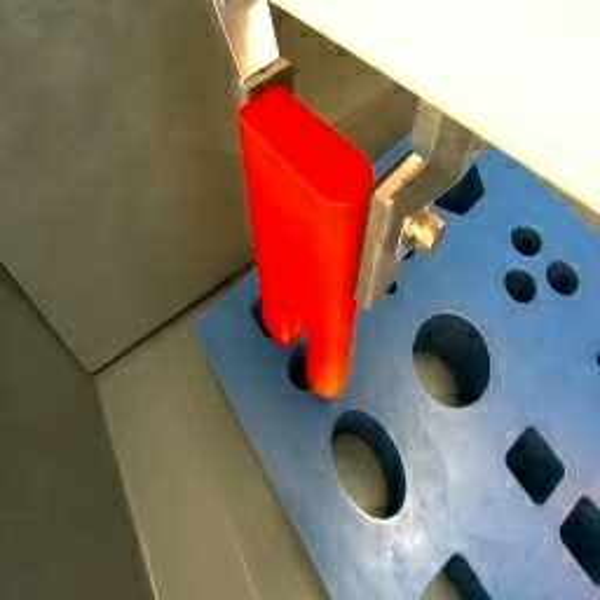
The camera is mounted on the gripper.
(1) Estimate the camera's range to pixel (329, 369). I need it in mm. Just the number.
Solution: 166
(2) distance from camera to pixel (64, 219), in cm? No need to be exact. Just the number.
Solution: 24
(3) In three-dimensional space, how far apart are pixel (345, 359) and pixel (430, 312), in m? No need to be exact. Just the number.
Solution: 0.08
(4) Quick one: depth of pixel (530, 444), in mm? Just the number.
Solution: 199
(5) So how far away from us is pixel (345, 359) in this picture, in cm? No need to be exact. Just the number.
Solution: 17
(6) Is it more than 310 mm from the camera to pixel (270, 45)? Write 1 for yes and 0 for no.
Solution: 0
